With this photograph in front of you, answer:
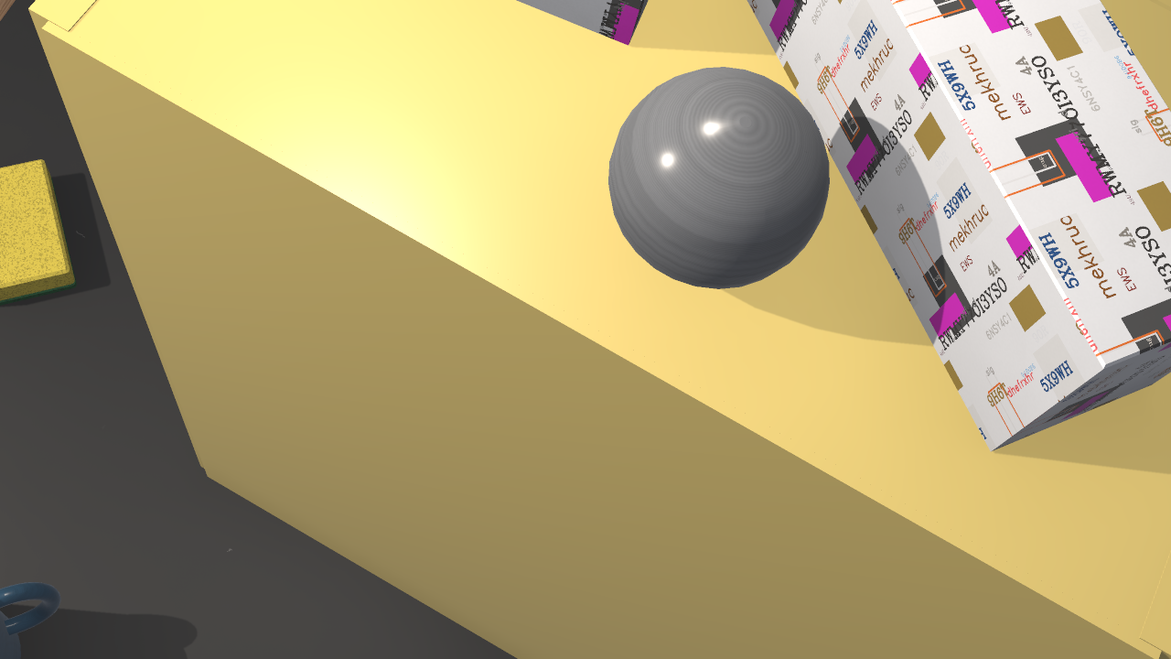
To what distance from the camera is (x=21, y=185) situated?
940mm

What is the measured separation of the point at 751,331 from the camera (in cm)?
44.2

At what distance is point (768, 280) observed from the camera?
0.45 meters

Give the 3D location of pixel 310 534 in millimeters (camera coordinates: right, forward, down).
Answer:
(-177, 897, 132)

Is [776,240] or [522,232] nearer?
[776,240]

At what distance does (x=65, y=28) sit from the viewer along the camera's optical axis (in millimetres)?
448

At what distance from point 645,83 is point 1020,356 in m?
0.15

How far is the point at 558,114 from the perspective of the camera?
46.3 centimetres

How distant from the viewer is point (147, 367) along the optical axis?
93.3 centimetres

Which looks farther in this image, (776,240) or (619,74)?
(619,74)

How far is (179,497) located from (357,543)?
0.448 feet

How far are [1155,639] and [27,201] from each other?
0.77 m

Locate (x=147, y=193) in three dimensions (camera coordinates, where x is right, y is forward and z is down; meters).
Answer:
(-0.165, 0.525, -0.051)

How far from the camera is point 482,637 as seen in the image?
2.936 ft

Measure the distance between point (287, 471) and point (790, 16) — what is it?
1.441 ft

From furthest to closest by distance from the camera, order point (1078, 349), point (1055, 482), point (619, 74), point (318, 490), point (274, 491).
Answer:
point (274, 491), point (318, 490), point (619, 74), point (1055, 482), point (1078, 349)

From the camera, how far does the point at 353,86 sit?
45.5 cm

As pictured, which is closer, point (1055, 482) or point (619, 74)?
point (1055, 482)

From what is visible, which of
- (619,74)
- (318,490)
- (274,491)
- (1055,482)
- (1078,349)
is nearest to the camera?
(1078,349)

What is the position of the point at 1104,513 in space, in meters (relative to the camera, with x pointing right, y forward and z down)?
(0.162, 0.436, 0.057)

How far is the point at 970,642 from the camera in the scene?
0.48 meters

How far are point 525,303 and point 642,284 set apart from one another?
38mm

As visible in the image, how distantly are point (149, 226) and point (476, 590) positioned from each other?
0.33m
